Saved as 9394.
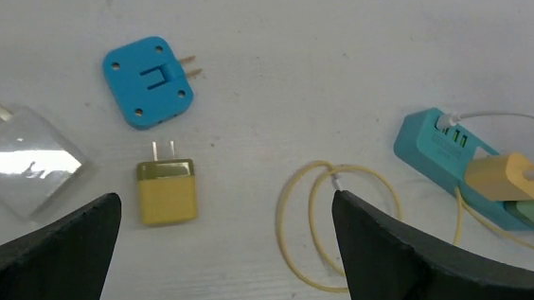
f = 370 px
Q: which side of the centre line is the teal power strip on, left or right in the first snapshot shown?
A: right
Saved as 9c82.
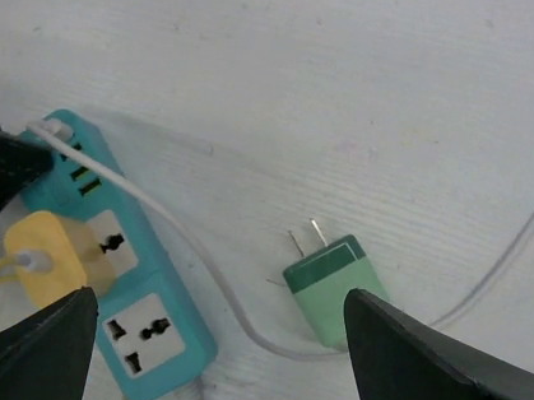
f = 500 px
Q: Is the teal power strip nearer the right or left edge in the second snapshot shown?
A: left
